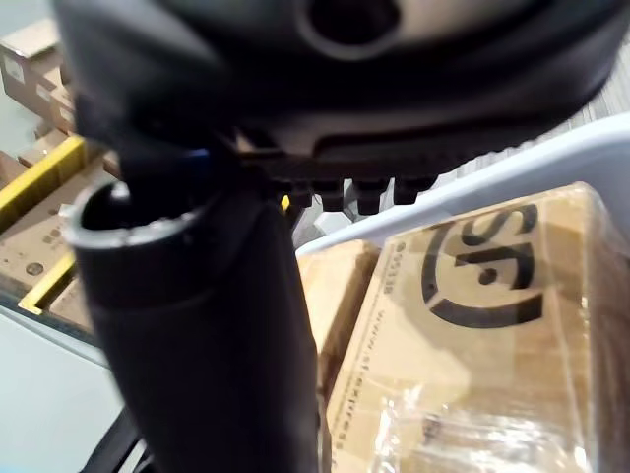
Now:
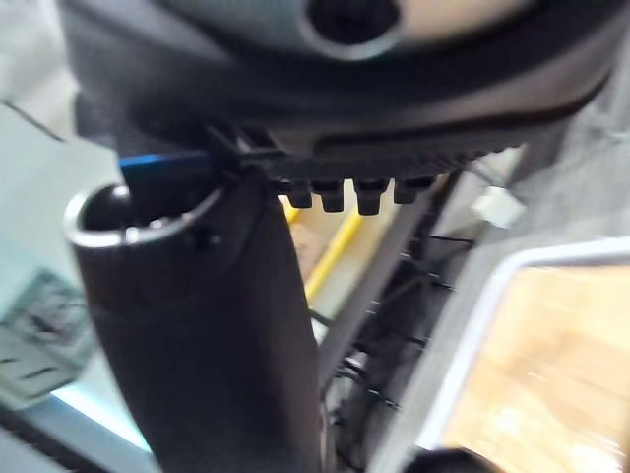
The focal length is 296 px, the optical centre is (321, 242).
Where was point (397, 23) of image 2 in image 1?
on the gripper
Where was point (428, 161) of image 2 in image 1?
on the gripper
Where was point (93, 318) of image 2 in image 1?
on the gripper
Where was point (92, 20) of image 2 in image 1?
on the gripper
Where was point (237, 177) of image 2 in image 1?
on the gripper
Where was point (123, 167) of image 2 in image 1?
on the gripper
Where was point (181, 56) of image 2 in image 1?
on the gripper
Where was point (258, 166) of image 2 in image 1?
on the gripper
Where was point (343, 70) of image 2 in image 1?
on the gripper
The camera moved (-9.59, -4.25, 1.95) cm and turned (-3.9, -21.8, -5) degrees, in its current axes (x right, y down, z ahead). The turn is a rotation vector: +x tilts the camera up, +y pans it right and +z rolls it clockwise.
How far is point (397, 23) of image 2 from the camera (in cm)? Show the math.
In image 1: it moves with the camera, so can't triangulate
Depth by eye ≈ 4.4 cm
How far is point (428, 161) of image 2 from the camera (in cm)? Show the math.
In image 1: it moves with the camera, so can't triangulate
Depth by eye ≈ 6.5 cm
